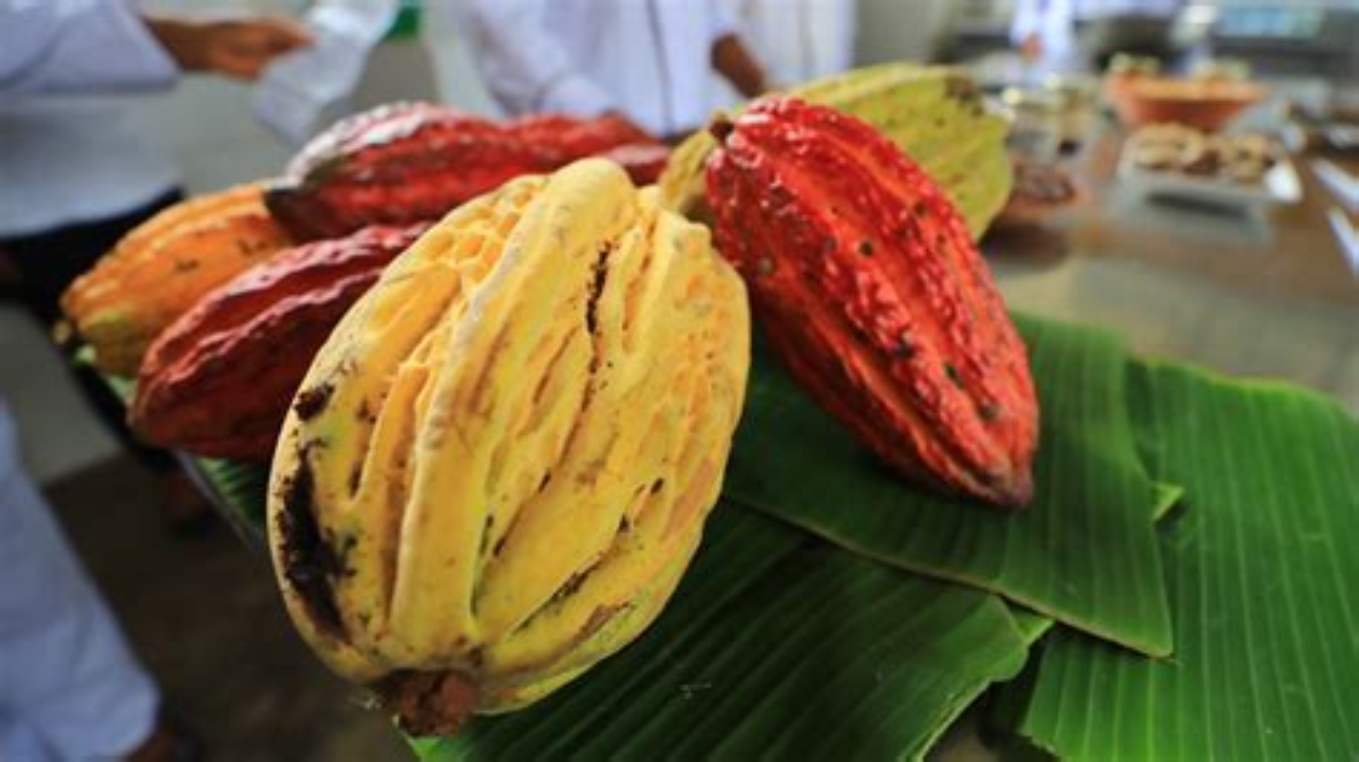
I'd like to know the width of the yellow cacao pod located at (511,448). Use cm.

10.7 centimetres

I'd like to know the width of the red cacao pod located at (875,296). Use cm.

8.1 centimetres

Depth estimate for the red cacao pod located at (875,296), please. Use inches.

12.6 inches

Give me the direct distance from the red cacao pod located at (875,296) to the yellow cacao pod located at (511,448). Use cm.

15.4 centimetres

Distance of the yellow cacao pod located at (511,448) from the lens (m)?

0.225 metres

